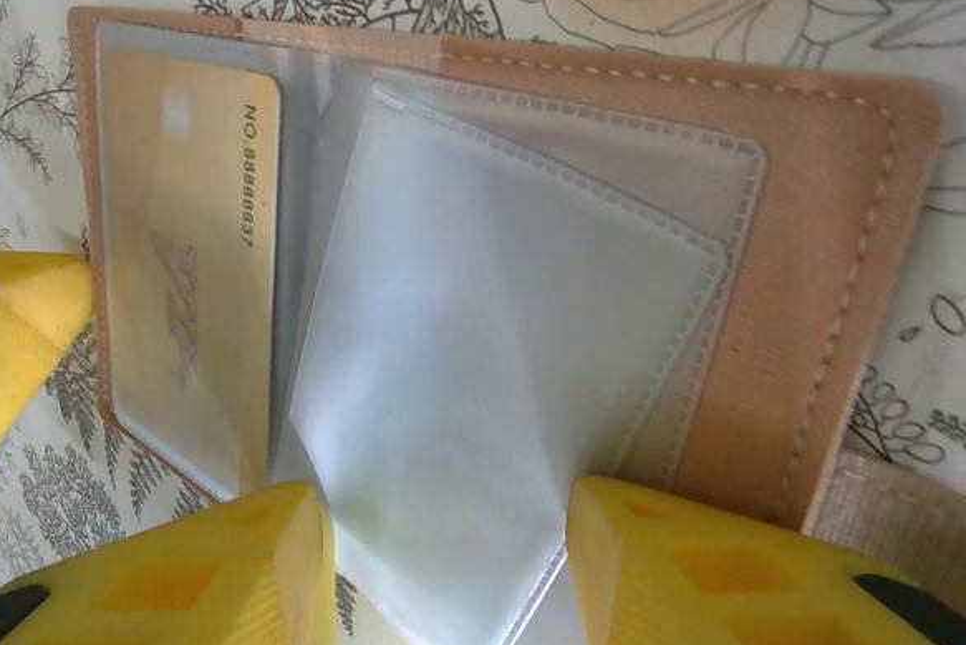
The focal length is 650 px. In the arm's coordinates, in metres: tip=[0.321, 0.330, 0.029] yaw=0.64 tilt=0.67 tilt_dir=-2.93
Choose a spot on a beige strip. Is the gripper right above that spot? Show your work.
Beige strip: pixel (887, 513)
Spot straight below the gripper: (485, 482)
Offset right in the image ≈ 0.052 m
Offset up in the image ≈ 0.009 m, ignoring height (the point only appears below the landing spot because of the viewpoint)
Image right, in the arm's axes = (cos(yaw), sin(yaw)) = (cos(0.64), sin(0.64)) = (0.802, 0.597)
Image up, in the arm's axes = (-sin(yaw), cos(yaw)) = (-0.597, 0.802)
Move = offset right × image right + offset up × image up = 0.052 × (0.802, 0.597) + 0.009 × (-0.597, 0.802) = (0.036, 0.038) m
New position = tip + move = (0.321, 0.330) + (0.036, 0.038) = (0.357, 0.368) m
Length of the move = √(0.036² + 0.038²) = 0.052 m
Lined up (within 0.02 m)? 0.052 ≥ 0.02, so no
